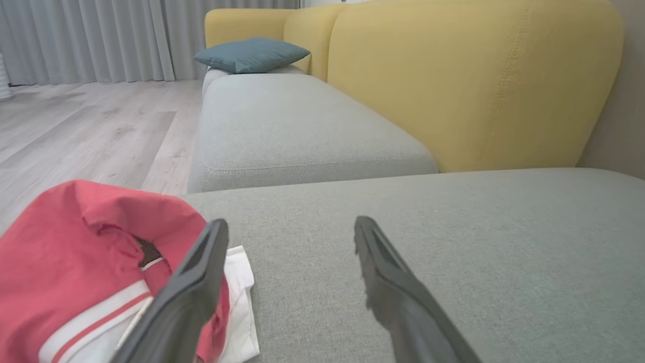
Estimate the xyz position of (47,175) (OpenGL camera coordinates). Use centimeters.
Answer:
(-117.3, 2.8, -123.1)

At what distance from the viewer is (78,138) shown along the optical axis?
165.0cm

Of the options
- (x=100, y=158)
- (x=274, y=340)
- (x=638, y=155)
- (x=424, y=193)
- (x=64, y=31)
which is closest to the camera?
(x=274, y=340)

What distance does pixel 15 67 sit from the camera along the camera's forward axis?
9.447ft

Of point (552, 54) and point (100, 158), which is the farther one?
point (100, 158)

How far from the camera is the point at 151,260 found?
0.214 metres

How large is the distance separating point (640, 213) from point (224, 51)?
5.548 feet

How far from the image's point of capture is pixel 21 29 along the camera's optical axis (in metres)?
2.776

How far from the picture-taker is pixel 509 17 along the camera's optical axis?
2.107 ft

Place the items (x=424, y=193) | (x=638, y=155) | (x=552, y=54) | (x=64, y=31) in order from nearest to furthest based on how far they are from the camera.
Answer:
(x=424, y=193), (x=552, y=54), (x=638, y=155), (x=64, y=31)

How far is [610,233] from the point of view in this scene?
398 millimetres

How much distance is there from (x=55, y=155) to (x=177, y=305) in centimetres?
188.3

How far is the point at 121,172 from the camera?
4.285 ft

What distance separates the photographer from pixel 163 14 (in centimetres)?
311.2

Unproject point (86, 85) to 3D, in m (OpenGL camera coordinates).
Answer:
(-2.381, 0.985, -3.014)

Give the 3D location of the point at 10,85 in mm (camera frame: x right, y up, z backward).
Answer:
(-3191, 1008, -2921)

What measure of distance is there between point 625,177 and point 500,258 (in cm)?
48.0

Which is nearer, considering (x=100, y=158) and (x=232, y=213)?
(x=232, y=213)

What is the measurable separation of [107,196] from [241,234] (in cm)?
18.6

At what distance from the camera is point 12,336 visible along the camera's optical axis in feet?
0.479

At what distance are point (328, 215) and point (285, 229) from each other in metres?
0.059

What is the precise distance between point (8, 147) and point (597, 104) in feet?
7.755
